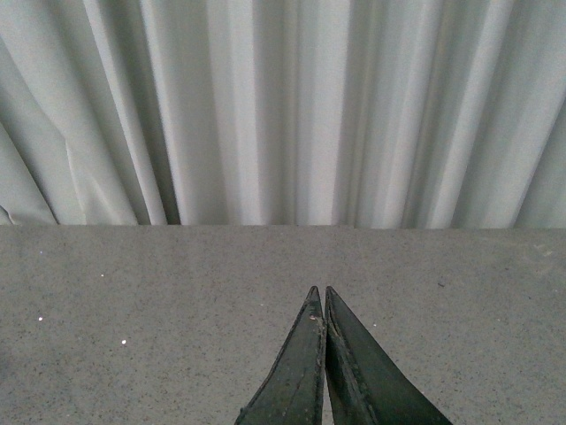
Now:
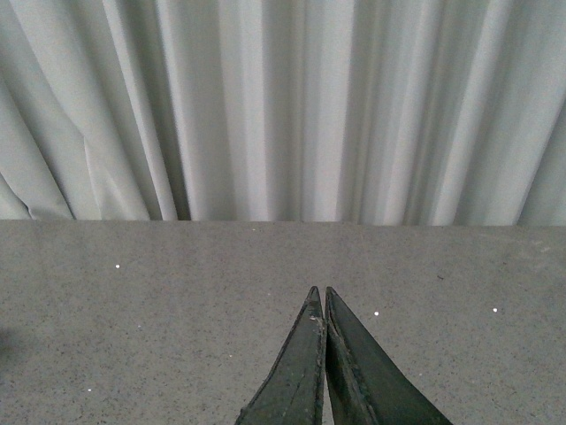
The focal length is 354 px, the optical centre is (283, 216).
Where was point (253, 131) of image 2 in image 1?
[244, 132]
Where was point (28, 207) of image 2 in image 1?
[8, 212]
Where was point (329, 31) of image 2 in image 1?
[323, 26]
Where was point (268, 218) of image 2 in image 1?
[261, 222]
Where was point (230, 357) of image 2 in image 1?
[220, 375]
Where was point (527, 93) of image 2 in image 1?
[530, 91]
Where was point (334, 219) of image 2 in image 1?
[330, 222]
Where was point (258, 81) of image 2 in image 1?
[249, 80]
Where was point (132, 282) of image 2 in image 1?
[117, 292]
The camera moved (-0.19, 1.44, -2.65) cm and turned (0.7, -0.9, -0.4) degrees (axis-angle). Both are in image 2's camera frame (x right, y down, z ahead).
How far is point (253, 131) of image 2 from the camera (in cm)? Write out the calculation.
In image 1: (244, 132)
Lens distortion: small
With the camera's turn undone = (244, 132) rotated by (-0.7, 0.9, 0.4) degrees = (250, 136)
Shift in y = 136 - 131 = 5 px, too small to triangulate
Estimated depth ~ 61.7 cm
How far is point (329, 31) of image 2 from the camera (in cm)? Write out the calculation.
In image 1: (323, 26)
Lens distortion: small
With the camera's turn undone = (323, 26) rotated by (-0.7, 0.9, 0.4) degrees = (330, 31)
Shift in x = 330 - 329 = 1 px, too small to triangulate
Estimated depth ~ 53.3 cm
